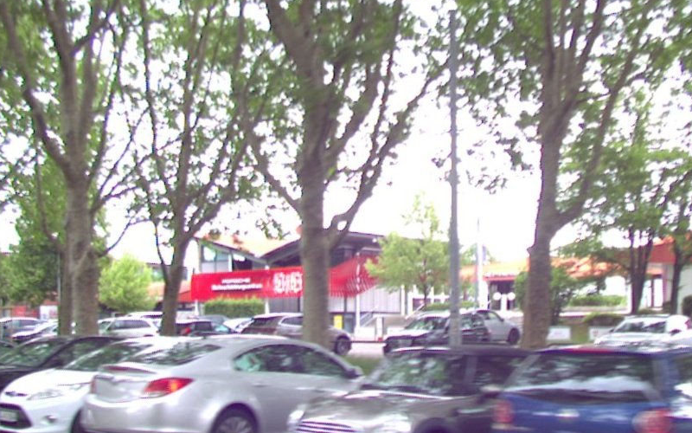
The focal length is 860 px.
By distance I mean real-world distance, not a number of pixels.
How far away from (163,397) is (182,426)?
1.17 ft

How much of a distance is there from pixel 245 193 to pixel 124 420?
28.1 metres

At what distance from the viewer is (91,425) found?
9.17 meters

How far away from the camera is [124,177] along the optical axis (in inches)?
1338

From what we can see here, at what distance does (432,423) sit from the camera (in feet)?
24.9

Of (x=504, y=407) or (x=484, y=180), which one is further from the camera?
(x=484, y=180)

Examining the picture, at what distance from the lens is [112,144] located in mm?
41528

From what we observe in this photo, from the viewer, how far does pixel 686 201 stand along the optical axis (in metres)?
35.5

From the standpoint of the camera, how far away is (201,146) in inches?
1365

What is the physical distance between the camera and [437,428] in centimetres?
758

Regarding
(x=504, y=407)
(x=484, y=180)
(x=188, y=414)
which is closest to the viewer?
(x=504, y=407)

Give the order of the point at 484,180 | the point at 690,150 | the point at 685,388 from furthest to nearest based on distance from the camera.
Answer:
the point at 690,150 → the point at 484,180 → the point at 685,388

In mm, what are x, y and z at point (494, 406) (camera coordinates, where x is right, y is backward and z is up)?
(1184, -6735, -1470)

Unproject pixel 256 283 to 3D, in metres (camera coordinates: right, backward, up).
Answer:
(-6.27, -60.63, -4.60)

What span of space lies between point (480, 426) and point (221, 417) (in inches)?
134

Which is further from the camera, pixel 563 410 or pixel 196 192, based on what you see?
pixel 196 192

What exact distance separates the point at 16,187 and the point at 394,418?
4100 centimetres

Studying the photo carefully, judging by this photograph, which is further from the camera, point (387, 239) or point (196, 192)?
point (387, 239)

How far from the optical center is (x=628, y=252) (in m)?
42.0

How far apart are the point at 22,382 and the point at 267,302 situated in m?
48.9

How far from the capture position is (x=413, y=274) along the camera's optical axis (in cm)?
4695

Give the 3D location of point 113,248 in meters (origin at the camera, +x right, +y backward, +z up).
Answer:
(-9.20, -34.61, -1.24)

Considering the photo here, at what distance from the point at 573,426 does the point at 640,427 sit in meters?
0.52
